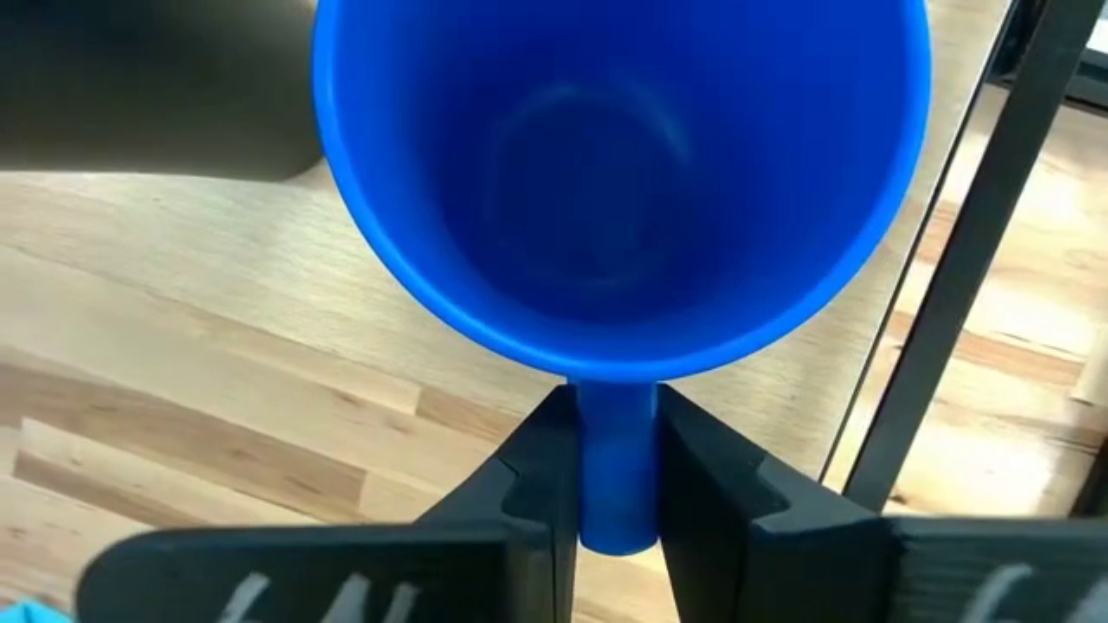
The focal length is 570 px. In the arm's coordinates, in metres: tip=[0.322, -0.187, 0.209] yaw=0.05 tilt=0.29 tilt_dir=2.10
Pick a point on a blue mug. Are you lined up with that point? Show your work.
Blue mug: at (625, 163)
Where the gripper would land: (620, 410)
Offset right in the image ≈ 0.000 m
Offset up in the image ≈ 0.052 m
Image right, in the arm's axes = (cos(yaw), sin(yaw)) = (cos(0.05), sin(0.05)) = (0.999, 0.050)
Image up, in the arm's axes = (-sin(yaw), cos(yaw)) = (-0.050, 0.999)
Move = offset right * image right + offset up * image up = 0.000 * (0.999, 0.050) + 0.052 * (-0.050, 0.999) = (-0.003, 0.052) m
Target = tip + move = (0.322, -0.187) + (-0.003, 0.052) = (0.319, -0.135) m
Length of the move = sqrt((-0.003)^2 + 0.052^2) = 0.052 m
Lined up (within 0.02 m)? 0.052 >= 0.02, so no
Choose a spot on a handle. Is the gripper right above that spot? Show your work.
Handle: at (617, 407)
Where the gripper would land: (620, 410)
Offset right in the image ≈ 0.000 m
Offset up in the image ≈ 0.006 m
Image right, in the arm's axes = (cos(yaw), sin(yaw)) = (cos(0.05), sin(0.05)) = (0.999, 0.050)
Image up, in the arm's axes = (-sin(yaw), cos(yaw)) = (-0.050, 0.999)
Move = offset right * image right + offset up * image up = 0.000 * (0.999, 0.050) + 0.006 * (-0.050, 0.999) = (0.000, 0.006) m
Target = tip + move = (0.322, -0.187) + (0.000, 0.006) = (0.322, -0.181) m
Length of the move = sqrt(0.000^2 + 0.006^2) = 0.006 m
Lined up (within 0.02 m)? 0.006 < 0.02, so yes
